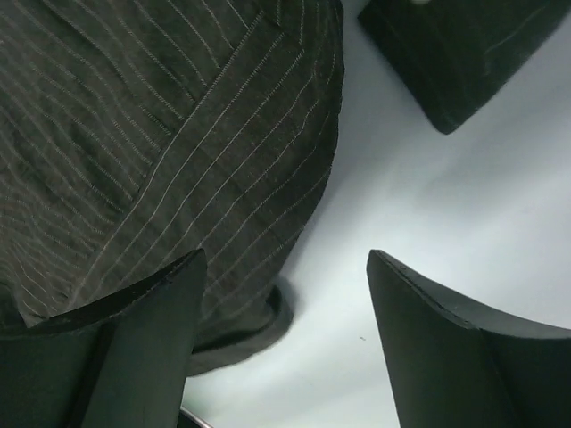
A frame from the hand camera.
Quick one: the spot at pixel x=129, y=354 or the spot at pixel x=146, y=152, which is farther out from the camera?
Answer: the spot at pixel x=146, y=152
Give an estimate of the distance between the spot at pixel x=488, y=92 and the spot at pixel x=129, y=354. Report lengths in cm. Roughly is fine.
Answer: 16cm
Who is nearer to the camera, the spot at pixel x=322, y=158 or the spot at pixel x=488, y=92?
Answer: the spot at pixel x=488, y=92
The spot at pixel x=139, y=195 farther than the spot at pixel x=153, y=304 by, in cm? Roughly is fine.
Answer: 13cm
How much distance separates the camera from the spot at pixel x=391, y=190, in cm? Roughly is fine.
Answer: 18cm
